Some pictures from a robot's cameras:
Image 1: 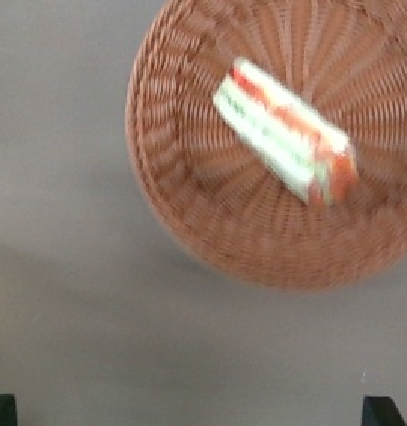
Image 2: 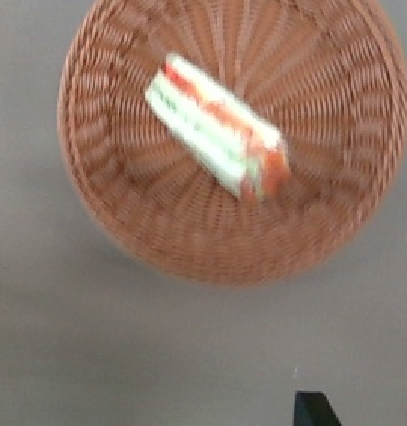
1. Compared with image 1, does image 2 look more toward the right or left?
right
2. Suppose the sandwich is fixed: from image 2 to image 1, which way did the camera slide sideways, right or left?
left
